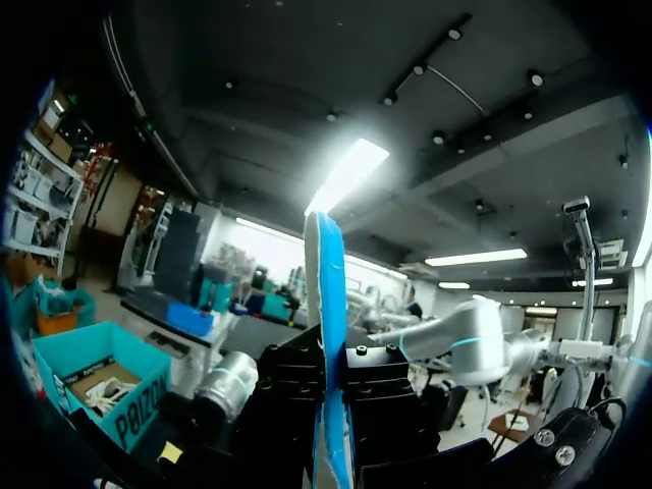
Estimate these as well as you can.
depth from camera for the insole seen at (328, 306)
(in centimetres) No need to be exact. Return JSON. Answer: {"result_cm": 9}
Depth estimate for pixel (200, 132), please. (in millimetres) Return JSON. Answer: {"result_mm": 2552}
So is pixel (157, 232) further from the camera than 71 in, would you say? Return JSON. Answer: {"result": true}
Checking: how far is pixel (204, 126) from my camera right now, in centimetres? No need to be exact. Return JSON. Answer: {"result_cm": 240}
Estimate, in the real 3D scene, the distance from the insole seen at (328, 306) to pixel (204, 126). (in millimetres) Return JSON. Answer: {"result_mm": 3539}
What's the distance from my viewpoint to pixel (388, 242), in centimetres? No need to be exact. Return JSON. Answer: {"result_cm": 462}
